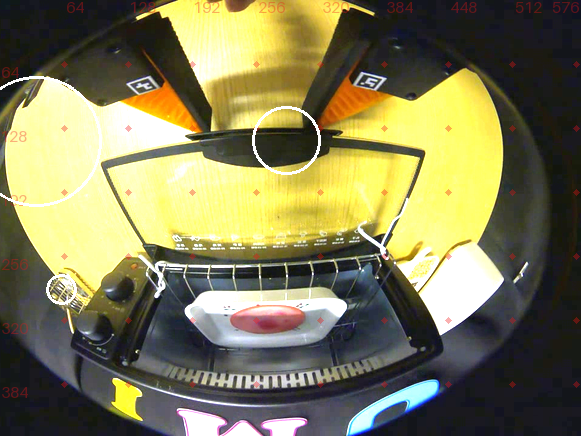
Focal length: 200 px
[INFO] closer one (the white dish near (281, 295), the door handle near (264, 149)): the door handle
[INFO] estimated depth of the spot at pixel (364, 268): 0.226 meters
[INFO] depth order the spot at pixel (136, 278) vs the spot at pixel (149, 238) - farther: the spot at pixel (149, 238)
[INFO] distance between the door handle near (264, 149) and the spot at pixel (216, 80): 0.093 meters
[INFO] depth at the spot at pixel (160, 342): 0.138 meters
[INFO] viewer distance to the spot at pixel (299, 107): 0.154 meters
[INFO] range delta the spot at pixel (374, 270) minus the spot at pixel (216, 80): 0.086 meters
